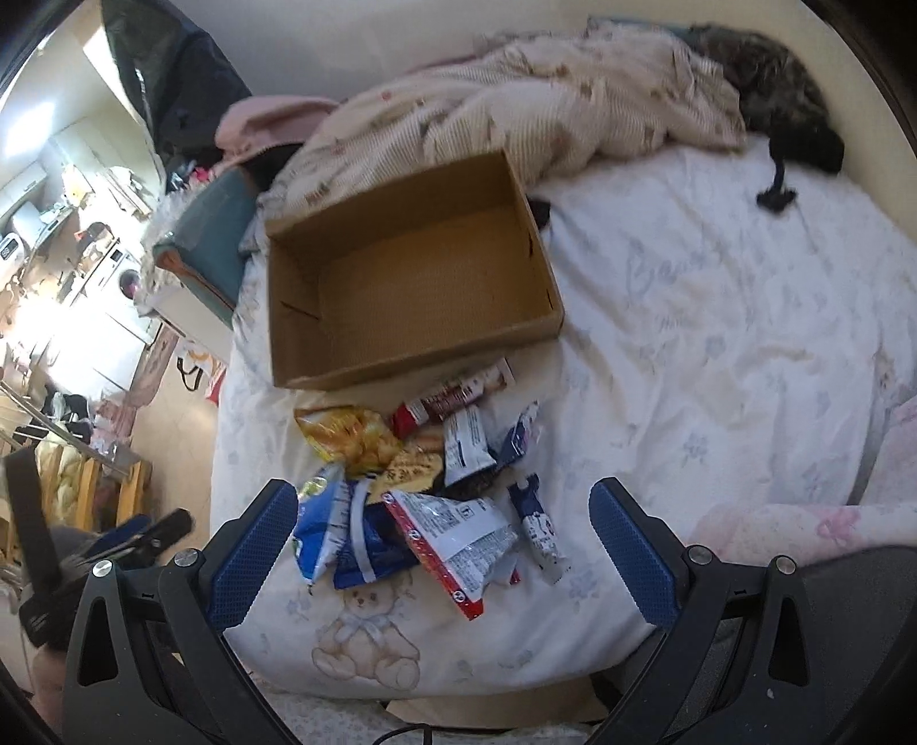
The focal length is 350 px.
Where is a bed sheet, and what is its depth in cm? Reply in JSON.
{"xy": [731, 358], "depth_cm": 24.6}
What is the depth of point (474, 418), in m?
0.316
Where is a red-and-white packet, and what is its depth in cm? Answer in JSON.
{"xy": [463, 541], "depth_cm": 21.2}
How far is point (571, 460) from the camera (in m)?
0.277
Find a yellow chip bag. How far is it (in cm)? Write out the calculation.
Position in the image: (355, 435)
Endpoints: (319, 456), (374, 411)
Apparent span = sqrt((374 - 319)^2 + (456 - 411)^2) = 71 px
Actual span ≈ 6.9 cm
Distance = focal length * actual span / apparent span = 350 * 6.9 / 71 = 34.0 cm
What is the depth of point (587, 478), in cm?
26.4
